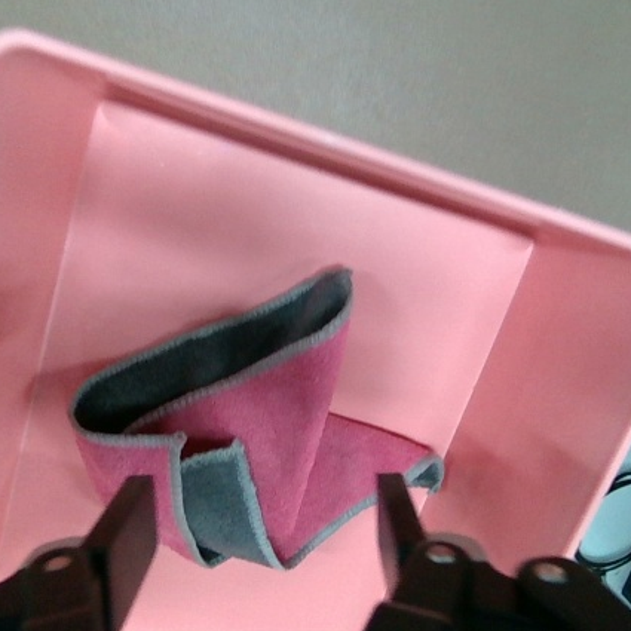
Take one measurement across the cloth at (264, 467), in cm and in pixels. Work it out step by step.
Physical span ≈ 13.2 cm
Edge pixels: (199, 327), (306, 555)
Span in pixels = √((306 - 199)² + (555 - 327)²) = 252 px
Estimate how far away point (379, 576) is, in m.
0.339
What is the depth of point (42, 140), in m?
0.205
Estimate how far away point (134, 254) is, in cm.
27.0
